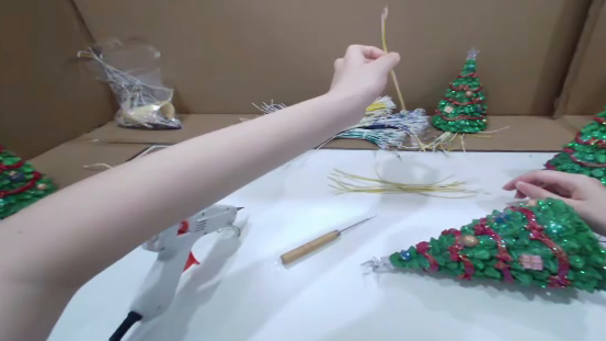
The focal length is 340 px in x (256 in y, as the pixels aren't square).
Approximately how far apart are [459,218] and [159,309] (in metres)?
0.324

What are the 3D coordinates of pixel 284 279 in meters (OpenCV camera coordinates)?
(-0.015, 0.137, 0.369)

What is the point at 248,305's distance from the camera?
13.72 inches

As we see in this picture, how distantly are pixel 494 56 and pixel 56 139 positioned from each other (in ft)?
2.856

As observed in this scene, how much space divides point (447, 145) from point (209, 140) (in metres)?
0.437

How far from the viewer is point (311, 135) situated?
26.5cm

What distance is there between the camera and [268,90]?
0.710 m

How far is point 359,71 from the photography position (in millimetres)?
284

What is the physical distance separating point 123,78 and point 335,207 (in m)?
0.614

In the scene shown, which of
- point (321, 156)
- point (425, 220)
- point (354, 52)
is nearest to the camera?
point (354, 52)

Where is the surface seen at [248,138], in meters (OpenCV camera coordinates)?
(-0.036, -0.029, 0.238)

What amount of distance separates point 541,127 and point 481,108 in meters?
0.132

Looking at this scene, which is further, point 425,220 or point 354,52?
point 425,220

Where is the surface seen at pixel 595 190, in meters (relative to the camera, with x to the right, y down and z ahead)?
(0.289, 0.028, 0.319)

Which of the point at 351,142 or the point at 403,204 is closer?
the point at 403,204

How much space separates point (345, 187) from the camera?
1.612ft

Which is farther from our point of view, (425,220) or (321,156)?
(321,156)

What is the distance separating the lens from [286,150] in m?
0.258

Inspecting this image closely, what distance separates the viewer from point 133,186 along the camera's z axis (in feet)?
0.699

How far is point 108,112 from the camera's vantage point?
78.4 cm

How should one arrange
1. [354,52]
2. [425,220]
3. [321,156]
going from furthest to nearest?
[321,156]
[425,220]
[354,52]

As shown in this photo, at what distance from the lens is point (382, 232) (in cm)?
40.3

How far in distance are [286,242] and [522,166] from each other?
0.379 meters
